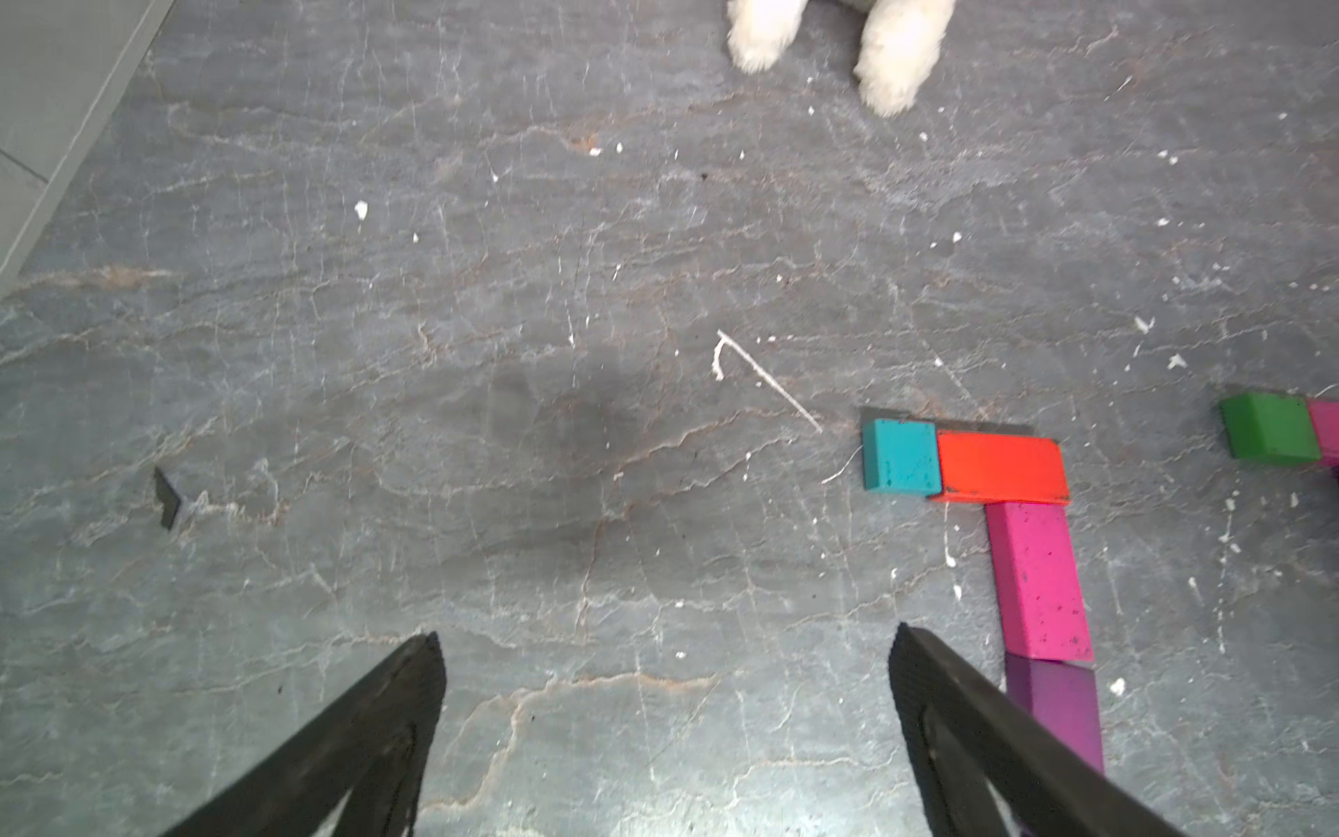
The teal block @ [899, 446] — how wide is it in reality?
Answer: Looks like 3.3 cm.
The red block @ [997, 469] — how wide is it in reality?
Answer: Looks like 3.0 cm.
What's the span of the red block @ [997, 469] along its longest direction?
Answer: Best guess, 5.9 cm.
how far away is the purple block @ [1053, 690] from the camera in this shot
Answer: I'd estimate 19.2 cm.
